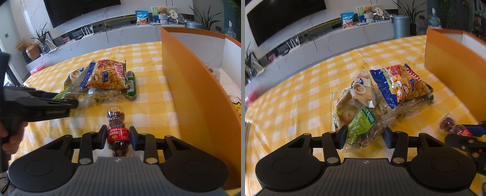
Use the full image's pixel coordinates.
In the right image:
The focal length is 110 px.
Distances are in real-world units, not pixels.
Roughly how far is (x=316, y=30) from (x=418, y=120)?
5.891 ft

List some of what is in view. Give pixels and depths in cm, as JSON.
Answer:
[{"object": "yellow checked table", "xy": [290, 98], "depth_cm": 29.9}]

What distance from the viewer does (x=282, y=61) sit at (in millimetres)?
1197

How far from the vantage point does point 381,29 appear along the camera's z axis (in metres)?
1.412

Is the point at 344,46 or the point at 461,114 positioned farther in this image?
the point at 344,46

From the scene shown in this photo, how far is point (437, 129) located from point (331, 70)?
0.341 metres

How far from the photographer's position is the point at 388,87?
0.173m

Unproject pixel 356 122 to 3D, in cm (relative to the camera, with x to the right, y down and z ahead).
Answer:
(-1.1, 2.5, 13.2)

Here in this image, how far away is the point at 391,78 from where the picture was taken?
17.7 centimetres

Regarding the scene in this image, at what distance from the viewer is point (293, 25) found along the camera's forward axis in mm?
1111

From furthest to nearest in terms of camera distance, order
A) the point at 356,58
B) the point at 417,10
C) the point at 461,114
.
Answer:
the point at 417,10, the point at 356,58, the point at 461,114

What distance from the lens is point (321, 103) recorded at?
25.6cm

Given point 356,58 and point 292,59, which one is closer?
point 356,58

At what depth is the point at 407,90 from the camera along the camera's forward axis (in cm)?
16.3

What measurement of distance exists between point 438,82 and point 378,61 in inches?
7.53

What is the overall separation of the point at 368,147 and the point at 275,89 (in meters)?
0.457

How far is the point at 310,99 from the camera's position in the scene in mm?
275

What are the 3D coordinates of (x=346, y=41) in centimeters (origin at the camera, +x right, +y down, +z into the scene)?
(-27.1, -82.1, 139.6)
